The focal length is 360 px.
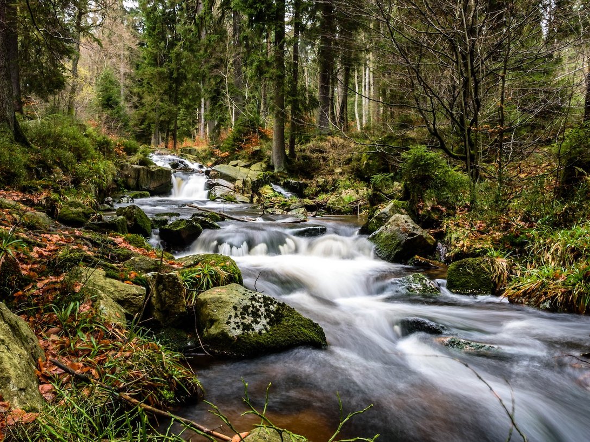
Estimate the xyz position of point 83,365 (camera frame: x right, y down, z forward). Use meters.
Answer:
(-1.79, 1.22, 2.96)

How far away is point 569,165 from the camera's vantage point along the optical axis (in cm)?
723

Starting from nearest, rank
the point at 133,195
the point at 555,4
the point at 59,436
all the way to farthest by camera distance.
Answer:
the point at 59,436 < the point at 555,4 < the point at 133,195

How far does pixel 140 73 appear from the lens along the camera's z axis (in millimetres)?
26320

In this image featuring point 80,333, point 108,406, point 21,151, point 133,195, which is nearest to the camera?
point 108,406

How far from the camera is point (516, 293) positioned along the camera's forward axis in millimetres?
6154

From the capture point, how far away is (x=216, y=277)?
16.1 feet

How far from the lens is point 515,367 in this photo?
441 cm

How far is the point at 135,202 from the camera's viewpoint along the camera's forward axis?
12653 mm

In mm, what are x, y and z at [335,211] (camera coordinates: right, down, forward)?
(1432, -351, 13262)

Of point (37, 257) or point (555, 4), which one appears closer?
point (37, 257)

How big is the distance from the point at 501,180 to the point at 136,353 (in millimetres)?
7646

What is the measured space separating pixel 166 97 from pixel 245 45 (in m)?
9.72

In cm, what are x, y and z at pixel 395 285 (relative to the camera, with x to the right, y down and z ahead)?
(182, 119, 686)

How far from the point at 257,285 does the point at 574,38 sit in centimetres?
707

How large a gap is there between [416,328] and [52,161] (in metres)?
9.62

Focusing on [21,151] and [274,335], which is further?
[21,151]

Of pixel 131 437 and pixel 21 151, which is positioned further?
pixel 21 151

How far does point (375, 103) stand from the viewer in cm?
2517

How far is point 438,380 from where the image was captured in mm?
4127

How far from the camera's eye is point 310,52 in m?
21.2

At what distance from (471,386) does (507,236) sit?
4.11m

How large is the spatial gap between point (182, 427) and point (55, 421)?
990mm
